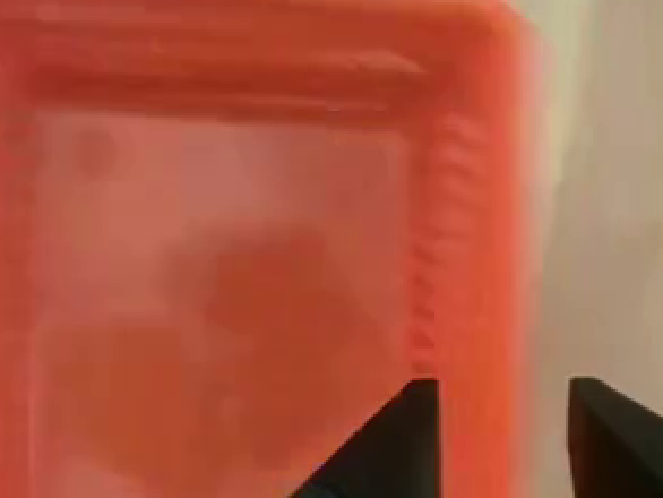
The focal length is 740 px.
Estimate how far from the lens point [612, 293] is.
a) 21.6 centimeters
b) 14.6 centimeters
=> a) 21.6 centimeters
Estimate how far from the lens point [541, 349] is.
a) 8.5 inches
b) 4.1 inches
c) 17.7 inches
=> a) 8.5 inches
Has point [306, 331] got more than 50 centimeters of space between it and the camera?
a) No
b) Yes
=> a) No
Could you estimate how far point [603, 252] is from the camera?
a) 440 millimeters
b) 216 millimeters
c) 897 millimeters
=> b) 216 millimeters
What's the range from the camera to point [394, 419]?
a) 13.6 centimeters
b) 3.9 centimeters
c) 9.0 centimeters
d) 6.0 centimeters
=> c) 9.0 centimeters
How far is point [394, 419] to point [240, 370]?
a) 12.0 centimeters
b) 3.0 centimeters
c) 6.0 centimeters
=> a) 12.0 centimeters
